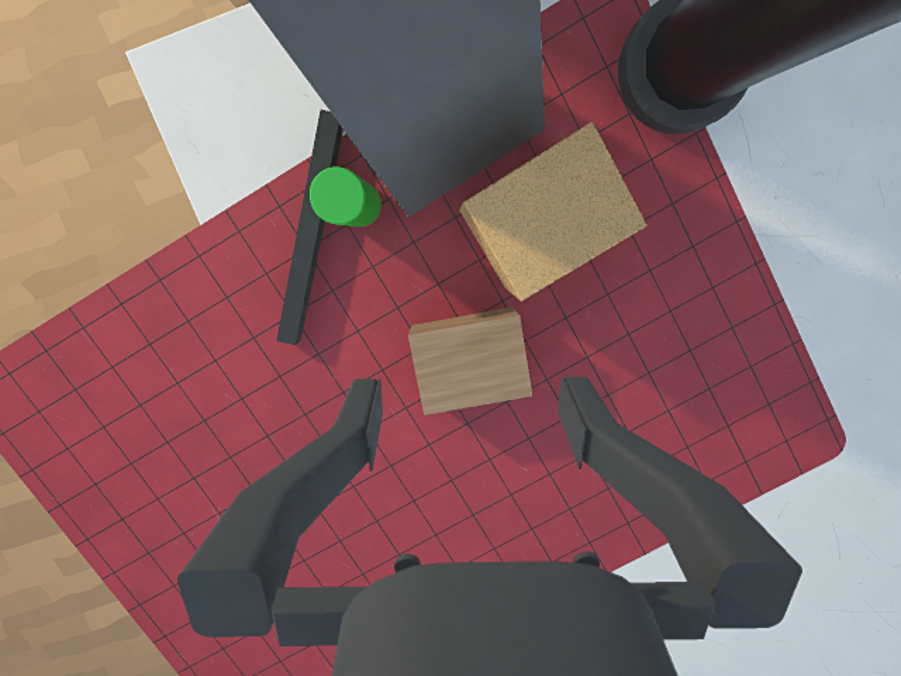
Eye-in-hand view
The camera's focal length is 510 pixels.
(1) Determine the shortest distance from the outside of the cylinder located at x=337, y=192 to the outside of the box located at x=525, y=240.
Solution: Roughly 59 millimeters
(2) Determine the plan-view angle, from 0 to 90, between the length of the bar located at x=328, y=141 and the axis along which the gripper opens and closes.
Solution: Roughly 76°
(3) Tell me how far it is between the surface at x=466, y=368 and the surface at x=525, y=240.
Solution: Roughly 106 millimeters
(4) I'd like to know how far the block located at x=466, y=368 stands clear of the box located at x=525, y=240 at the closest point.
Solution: Roughly 16 millimeters
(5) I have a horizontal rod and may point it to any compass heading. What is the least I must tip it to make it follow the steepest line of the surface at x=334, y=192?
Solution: Roughly 0°
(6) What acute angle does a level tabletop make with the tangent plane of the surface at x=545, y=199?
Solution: Roughly 0°
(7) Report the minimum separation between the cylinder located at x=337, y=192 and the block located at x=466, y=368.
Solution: Roughly 83 millimeters
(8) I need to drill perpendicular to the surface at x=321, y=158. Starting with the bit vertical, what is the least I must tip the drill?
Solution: Roughly 0°
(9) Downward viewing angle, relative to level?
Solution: Roughly 79°
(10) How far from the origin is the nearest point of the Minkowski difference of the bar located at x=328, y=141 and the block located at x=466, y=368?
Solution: Roughly 82 millimeters
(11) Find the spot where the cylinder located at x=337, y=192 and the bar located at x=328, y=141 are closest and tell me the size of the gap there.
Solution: Roughly 6 millimeters
